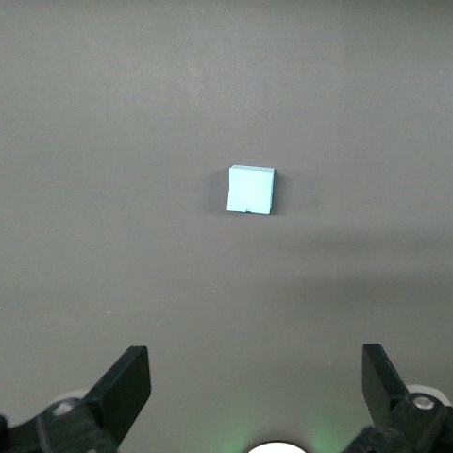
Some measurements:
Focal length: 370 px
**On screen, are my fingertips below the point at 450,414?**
No.

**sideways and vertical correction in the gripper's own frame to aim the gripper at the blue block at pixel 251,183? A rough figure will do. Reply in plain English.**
Aligning the claw with the blue block at pixel 251,183 in the gripper's frame takes 1 in left and 4 in up.

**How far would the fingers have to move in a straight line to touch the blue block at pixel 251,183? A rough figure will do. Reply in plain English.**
The Euclidean distance from the gripper fingertips to the blue block at pixel 251,183 is 15 in.

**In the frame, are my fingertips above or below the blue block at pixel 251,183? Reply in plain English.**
The fingertips appear below the blue block at pixel 251,183 in the frame.

